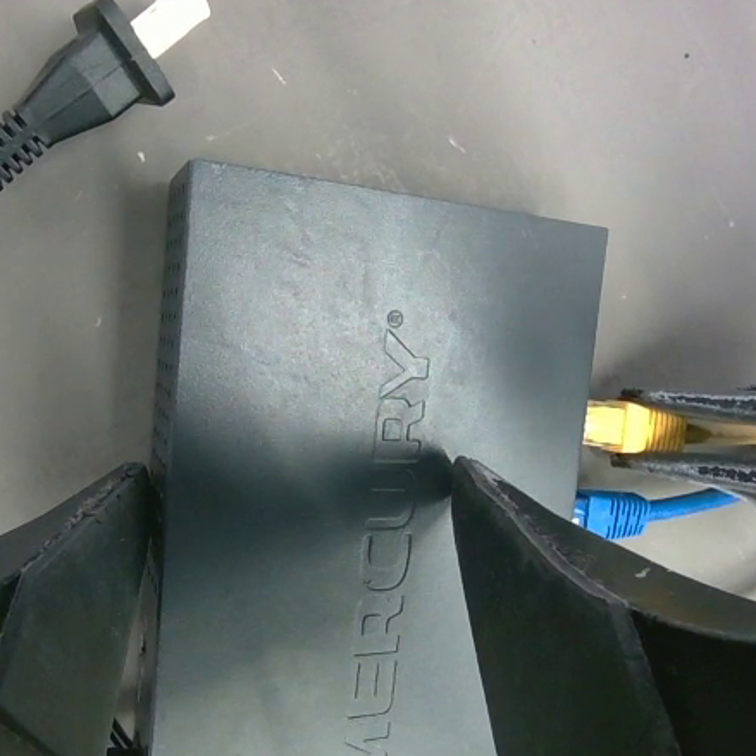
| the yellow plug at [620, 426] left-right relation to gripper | Right. |
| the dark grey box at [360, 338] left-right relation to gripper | Right. |
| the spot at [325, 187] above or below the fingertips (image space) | Above. |
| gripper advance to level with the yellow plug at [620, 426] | 2.8 cm. |
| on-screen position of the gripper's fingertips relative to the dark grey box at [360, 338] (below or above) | Below. |
